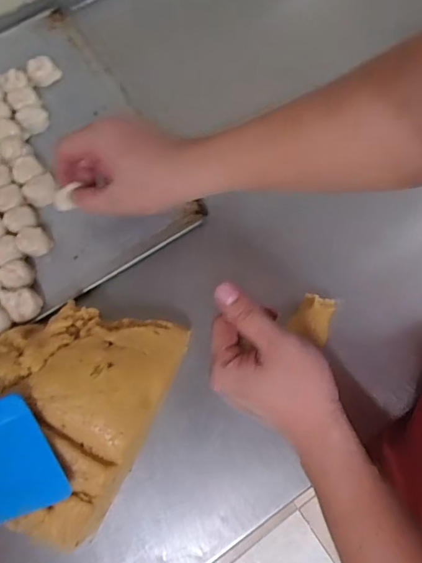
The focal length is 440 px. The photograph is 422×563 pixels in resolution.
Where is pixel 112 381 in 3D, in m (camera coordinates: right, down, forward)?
(-0.082, 0.083, 0.363)

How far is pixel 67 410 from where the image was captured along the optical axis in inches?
13.76

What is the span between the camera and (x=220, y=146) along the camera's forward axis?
346mm

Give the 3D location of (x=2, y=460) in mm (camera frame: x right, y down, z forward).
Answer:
(-164, 140, 343)

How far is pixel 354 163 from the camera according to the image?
0.307 metres

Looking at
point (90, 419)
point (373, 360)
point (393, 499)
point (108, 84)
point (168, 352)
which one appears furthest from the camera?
point (108, 84)

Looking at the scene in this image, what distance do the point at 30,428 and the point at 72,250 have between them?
19.2cm

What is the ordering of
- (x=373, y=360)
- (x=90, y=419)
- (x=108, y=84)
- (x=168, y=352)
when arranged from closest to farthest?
1. (x=90, y=419)
2. (x=168, y=352)
3. (x=373, y=360)
4. (x=108, y=84)

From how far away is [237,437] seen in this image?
423 millimetres

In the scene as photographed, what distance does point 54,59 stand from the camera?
1.731 ft

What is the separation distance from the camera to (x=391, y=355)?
457 mm

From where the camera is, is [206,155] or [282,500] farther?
[282,500]

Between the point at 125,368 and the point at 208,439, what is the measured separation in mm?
116

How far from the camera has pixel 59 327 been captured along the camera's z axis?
0.386 metres

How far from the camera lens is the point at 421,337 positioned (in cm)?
46.4

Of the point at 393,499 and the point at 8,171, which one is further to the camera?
the point at 8,171

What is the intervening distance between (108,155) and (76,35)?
0.264 metres

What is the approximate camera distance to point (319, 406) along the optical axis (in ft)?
0.995

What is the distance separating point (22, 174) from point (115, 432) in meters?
0.287

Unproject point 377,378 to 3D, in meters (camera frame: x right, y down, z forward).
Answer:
(0.170, 0.099, 0.448)

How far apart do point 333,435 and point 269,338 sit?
0.254 ft

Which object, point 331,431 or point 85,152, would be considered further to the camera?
point 85,152

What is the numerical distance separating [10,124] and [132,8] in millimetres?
242
